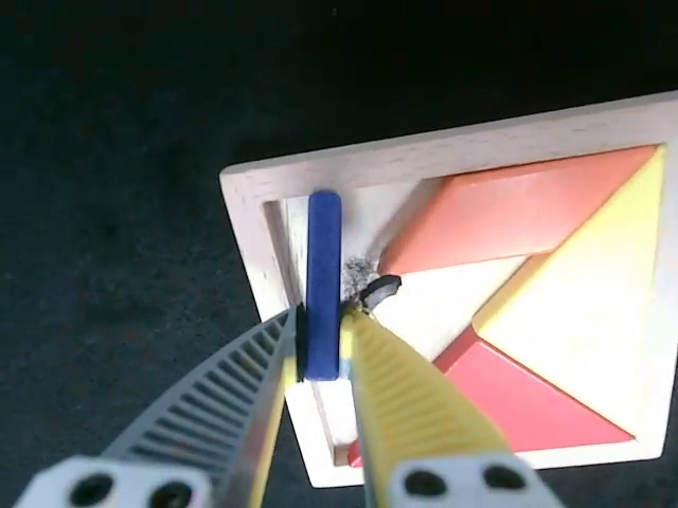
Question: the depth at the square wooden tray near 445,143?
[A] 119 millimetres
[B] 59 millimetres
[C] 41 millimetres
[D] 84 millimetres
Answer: A

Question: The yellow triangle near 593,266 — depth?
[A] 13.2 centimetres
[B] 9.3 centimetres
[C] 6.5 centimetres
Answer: A

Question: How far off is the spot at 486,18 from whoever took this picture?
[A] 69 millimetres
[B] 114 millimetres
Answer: B

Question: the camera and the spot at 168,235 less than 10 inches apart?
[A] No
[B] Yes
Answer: B

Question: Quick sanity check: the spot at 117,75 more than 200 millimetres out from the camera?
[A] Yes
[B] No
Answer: B

